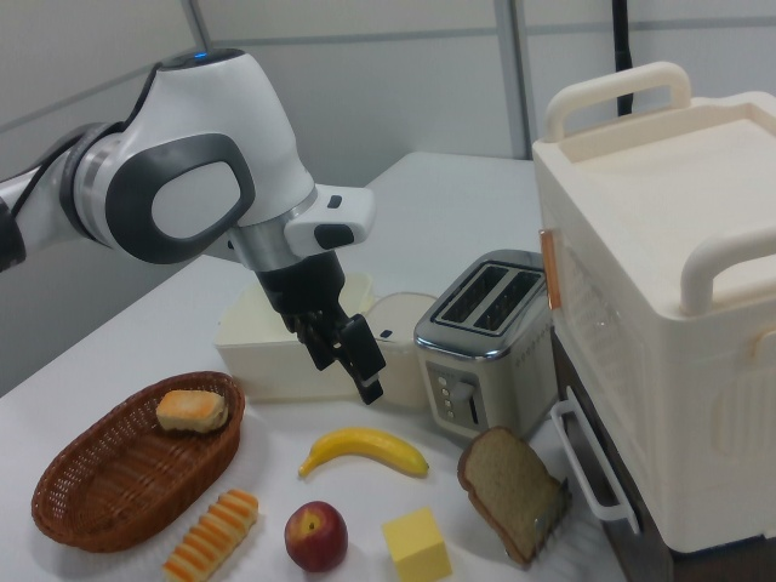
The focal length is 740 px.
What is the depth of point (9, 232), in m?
0.58
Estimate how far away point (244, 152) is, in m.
0.57
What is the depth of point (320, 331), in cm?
68.9
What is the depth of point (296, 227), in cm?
61.1
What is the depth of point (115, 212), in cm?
52.3
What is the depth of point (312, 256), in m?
0.66
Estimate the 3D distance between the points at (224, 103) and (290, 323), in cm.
27.5
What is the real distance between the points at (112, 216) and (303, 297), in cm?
18.7
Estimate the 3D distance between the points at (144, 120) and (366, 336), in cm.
25.9
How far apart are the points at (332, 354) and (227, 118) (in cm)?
24.1
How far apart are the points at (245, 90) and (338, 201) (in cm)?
12.3
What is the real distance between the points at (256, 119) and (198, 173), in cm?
7.0
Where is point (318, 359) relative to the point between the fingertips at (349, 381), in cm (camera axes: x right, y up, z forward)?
-3.5, 2.0, 2.3
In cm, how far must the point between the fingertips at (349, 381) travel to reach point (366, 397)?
5.1
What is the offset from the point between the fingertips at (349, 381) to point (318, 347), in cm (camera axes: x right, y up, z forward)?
-3.4, 3.3, 1.9
